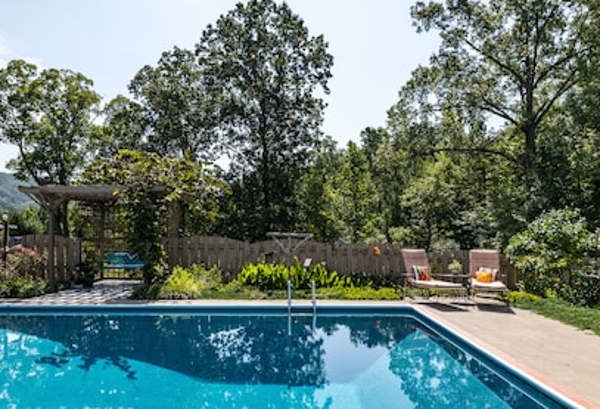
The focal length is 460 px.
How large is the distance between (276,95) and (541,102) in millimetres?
9380

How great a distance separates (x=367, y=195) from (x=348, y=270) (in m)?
10.9

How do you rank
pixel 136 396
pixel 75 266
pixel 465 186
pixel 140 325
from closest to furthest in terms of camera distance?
pixel 136 396, pixel 140 325, pixel 75 266, pixel 465 186

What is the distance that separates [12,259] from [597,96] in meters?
15.1

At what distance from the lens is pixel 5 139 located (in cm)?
2250

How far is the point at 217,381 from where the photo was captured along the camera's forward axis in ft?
17.3

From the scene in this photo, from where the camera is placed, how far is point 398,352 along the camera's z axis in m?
6.68

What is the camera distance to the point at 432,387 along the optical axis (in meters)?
5.17

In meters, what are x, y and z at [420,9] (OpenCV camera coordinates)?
(3.86, -6.23, 15.02)

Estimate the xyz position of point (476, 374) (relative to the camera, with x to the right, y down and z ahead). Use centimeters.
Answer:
(211, 203, 545)

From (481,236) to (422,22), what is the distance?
23.8 feet

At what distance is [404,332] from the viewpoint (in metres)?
7.78

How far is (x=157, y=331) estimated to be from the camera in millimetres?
7624

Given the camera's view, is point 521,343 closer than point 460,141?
Yes

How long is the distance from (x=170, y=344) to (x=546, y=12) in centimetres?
1404

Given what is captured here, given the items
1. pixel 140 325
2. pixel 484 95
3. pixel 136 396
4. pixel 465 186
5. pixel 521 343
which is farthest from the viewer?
pixel 465 186

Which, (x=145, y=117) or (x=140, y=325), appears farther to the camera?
(x=145, y=117)

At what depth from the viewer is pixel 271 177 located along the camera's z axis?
18321 mm

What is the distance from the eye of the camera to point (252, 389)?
5.09 metres

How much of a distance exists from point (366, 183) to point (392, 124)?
13.0 feet

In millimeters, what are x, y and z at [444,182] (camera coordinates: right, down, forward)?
(5331, -802, 17129)

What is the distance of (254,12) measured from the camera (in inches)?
710

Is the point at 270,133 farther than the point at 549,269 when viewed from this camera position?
Yes
